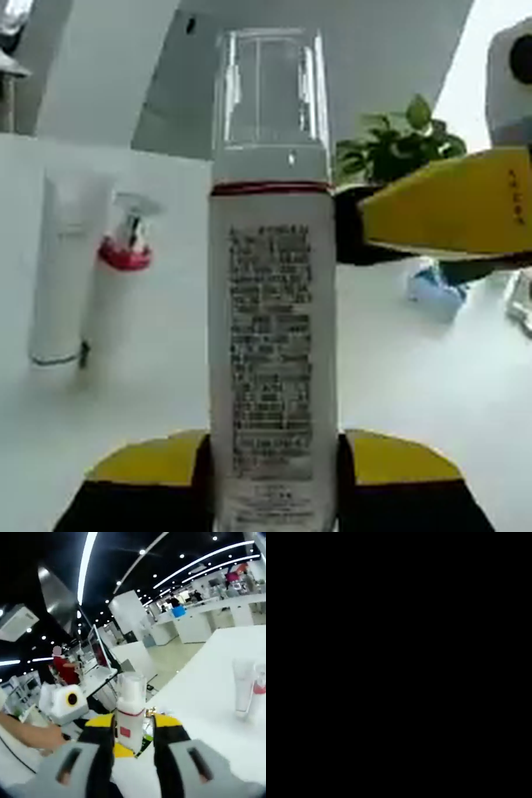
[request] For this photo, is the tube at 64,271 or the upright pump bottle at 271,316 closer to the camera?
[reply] upright pump bottle
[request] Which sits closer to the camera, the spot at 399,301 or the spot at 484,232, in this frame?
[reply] spot at 484,232
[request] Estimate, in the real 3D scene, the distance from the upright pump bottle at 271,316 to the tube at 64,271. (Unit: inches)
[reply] 11
